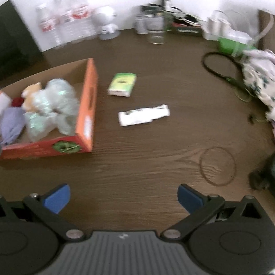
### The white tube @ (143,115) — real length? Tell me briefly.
About 0.104 metres, I think.

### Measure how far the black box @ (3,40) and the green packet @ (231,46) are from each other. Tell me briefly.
Best guess: 0.811 metres.

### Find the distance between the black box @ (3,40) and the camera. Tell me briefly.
Looks like 0.411 metres.

